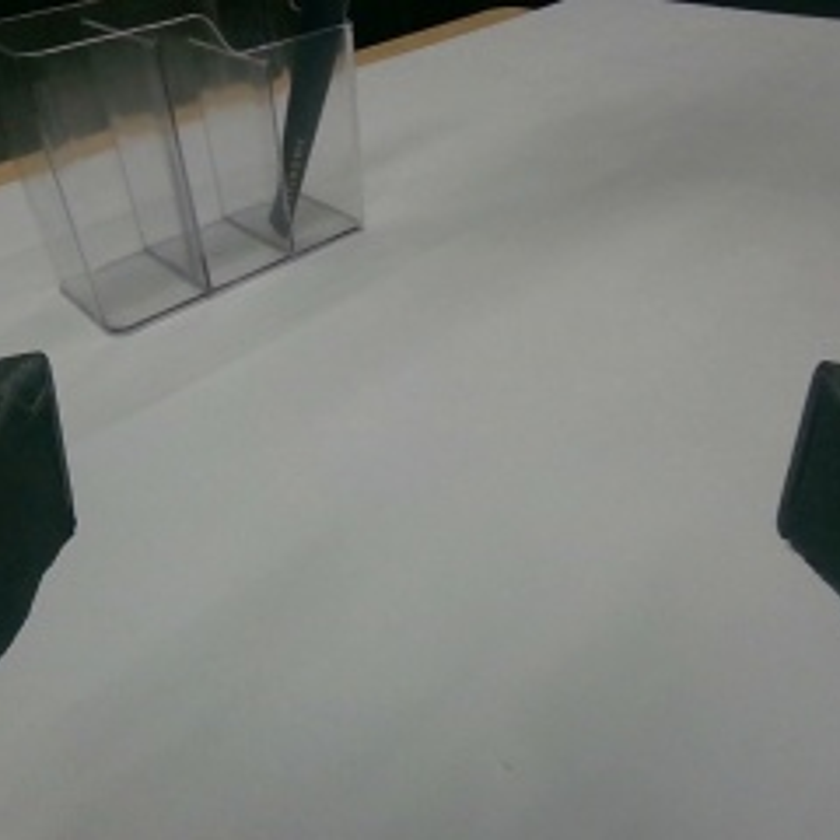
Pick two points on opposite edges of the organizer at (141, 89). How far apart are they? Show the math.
Real span ≈ 13.2 cm
Edge pixels: (24, 188), (350, 69)
Span in pixels = √((350 - 24)² + (188 - 69)²) = 347 px
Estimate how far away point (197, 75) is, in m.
0.261
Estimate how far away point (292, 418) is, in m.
0.247
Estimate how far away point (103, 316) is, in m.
0.287
